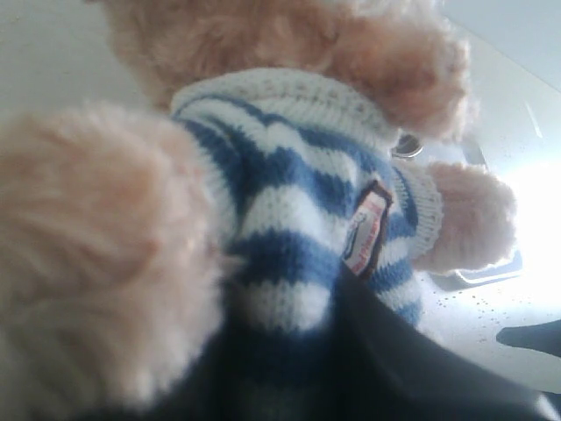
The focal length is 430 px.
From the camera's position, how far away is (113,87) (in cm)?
25.2

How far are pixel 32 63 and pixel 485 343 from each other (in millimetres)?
422

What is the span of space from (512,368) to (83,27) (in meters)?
0.462

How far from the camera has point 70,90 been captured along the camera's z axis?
0.232m

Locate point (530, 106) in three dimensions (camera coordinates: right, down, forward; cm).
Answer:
(51.5, -17.2, 89.1)

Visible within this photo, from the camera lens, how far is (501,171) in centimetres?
62.6

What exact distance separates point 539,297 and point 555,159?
0.429 m

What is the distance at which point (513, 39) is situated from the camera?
0.903 meters

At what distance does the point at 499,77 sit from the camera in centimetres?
82.8

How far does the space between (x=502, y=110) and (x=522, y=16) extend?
237 millimetres

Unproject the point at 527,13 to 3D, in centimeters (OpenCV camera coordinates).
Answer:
(47.9, -34.2, 84.0)

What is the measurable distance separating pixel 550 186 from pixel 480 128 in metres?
0.215

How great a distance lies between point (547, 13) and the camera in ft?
2.823

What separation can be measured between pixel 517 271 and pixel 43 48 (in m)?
0.527

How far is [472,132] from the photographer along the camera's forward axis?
24.00 inches

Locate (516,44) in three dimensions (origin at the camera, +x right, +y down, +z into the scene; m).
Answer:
(0.504, -0.310, 0.923)

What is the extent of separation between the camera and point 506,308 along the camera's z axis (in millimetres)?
463

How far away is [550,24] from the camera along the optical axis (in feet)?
2.937
